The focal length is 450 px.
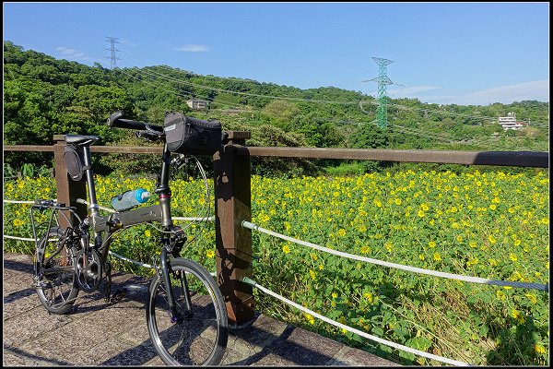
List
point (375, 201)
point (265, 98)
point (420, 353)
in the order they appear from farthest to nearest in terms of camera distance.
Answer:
1. point (265, 98)
2. point (375, 201)
3. point (420, 353)

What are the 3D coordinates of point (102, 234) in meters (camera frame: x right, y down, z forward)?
(-0.96, 0.28, 2.51)

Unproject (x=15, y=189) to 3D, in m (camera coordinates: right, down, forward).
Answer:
(-3.58, 0.07, 6.21)

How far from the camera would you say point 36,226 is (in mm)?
3146

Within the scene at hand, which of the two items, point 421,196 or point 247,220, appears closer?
point 247,220

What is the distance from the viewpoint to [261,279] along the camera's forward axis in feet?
11.0

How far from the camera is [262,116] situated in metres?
38.9

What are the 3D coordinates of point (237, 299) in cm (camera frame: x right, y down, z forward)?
(-21, 61, 241)

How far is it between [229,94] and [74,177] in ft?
175

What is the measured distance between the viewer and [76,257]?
2.59m

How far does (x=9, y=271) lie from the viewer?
11.2 feet

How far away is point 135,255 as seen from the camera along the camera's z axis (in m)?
4.04

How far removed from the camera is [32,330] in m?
2.44

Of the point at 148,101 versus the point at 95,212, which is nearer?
the point at 95,212

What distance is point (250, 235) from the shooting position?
8.09 feet

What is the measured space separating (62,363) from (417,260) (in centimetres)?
234

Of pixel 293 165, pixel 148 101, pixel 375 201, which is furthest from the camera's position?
pixel 148 101

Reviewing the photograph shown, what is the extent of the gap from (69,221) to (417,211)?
10.6 feet

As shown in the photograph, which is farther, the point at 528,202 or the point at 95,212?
the point at 528,202

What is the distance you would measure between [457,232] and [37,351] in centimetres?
309

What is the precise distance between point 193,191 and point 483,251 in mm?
4246

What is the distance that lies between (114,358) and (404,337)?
5.16ft

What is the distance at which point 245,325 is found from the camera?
7.96ft
